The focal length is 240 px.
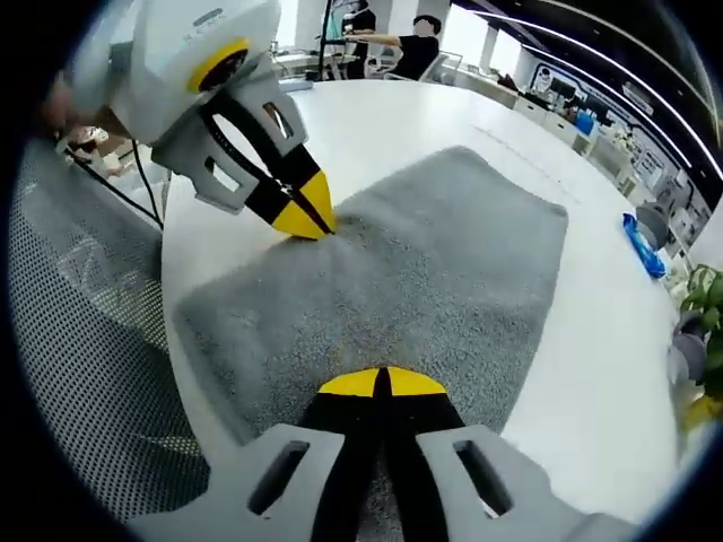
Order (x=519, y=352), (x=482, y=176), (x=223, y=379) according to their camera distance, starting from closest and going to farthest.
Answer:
(x=223, y=379) → (x=519, y=352) → (x=482, y=176)

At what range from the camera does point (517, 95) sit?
1.866 metres

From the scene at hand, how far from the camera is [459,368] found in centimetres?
12.4

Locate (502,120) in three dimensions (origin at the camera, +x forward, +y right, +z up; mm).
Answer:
(552, 383, 429)

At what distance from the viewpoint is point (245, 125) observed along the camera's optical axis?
0.108m

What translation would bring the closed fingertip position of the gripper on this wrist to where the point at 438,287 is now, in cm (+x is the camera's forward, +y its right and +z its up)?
(3.0, 3.2, 3.9)

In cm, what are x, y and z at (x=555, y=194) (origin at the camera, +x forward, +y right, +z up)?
(29.6, 29.3, 11.0)

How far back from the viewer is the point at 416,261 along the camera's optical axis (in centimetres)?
16.8

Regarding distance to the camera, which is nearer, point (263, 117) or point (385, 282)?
point (263, 117)

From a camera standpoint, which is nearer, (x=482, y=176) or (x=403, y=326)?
(x=403, y=326)

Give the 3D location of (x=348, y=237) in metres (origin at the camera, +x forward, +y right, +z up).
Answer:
(0.174, -0.019, 0.018)

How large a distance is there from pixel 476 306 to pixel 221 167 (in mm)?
177

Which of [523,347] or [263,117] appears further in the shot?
[523,347]

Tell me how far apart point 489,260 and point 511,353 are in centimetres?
7.8

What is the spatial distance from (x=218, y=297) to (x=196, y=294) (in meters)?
0.022

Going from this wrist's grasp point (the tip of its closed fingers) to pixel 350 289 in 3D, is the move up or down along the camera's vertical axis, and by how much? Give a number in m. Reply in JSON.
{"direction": "up", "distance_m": 0.038}

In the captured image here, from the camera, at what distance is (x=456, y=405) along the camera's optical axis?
0.361 ft

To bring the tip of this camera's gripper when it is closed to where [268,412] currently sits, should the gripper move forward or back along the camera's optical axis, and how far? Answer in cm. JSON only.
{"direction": "back", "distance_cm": 2.9}

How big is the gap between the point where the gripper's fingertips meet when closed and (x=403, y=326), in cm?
2.1

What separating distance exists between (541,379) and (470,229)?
0.138 meters

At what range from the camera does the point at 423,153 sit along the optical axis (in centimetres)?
28.8

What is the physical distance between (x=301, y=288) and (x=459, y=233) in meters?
0.133

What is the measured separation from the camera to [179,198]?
7.61 inches

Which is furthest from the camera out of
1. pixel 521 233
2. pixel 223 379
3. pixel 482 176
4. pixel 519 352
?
pixel 482 176

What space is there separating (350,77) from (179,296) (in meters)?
2.651

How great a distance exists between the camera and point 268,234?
172 mm

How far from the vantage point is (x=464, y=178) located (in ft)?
0.821
